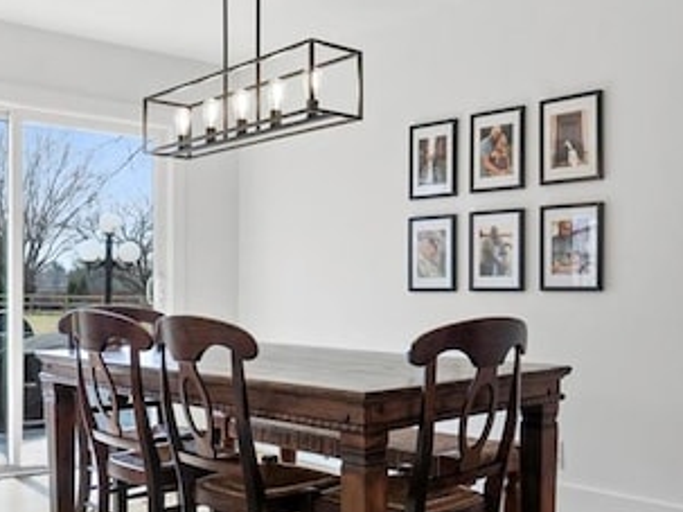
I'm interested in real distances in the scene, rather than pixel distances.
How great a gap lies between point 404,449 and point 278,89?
1.25 m

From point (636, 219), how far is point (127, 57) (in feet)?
9.96

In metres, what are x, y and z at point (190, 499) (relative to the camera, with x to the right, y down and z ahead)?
(-0.44, 0.71, 2.55)

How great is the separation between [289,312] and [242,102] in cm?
235

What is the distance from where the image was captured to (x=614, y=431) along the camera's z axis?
12.4ft

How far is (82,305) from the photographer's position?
4991 mm

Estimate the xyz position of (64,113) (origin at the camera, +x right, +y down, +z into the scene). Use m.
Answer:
(-1.53, -0.78, 4.88)

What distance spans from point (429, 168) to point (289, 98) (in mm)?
1224

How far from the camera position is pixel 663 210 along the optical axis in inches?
143

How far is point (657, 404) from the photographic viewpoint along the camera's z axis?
143 inches

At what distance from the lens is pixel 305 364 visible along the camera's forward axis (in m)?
2.87

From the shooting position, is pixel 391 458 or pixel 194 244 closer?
pixel 391 458

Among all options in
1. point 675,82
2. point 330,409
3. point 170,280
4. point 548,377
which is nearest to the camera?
point 330,409

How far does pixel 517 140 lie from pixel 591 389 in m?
1.17

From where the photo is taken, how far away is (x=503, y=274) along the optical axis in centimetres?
416

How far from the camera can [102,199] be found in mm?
5139

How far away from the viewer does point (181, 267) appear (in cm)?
538

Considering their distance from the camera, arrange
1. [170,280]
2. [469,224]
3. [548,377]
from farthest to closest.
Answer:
[170,280] → [469,224] → [548,377]

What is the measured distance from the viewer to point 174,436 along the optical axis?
2.52 meters

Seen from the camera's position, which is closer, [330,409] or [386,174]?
[330,409]

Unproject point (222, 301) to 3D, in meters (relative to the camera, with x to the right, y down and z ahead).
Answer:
(-0.76, 0.29, 5.58)

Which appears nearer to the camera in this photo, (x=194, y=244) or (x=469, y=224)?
(x=469, y=224)

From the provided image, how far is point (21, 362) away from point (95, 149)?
1.29 meters
